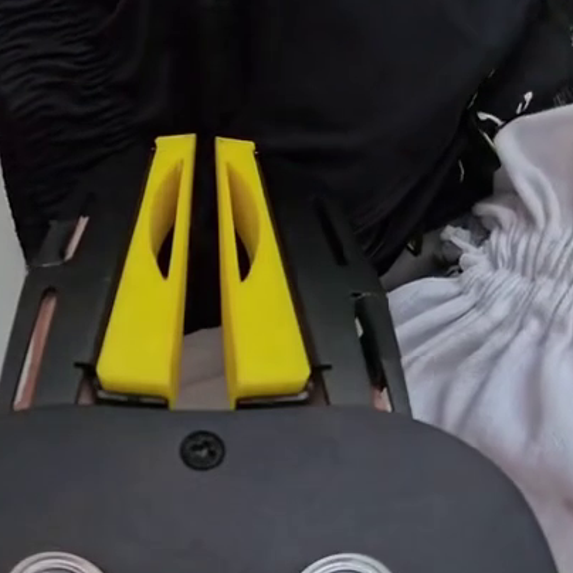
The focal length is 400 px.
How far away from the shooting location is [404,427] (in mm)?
64

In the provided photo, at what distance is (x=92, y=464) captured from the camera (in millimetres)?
53

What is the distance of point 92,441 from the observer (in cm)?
5.4

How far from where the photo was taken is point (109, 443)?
2.16 inches

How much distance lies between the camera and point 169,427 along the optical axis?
0.058 m

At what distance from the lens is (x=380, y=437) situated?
6.3cm

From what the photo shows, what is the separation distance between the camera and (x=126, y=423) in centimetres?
5.7

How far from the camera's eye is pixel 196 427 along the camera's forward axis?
0.193ft
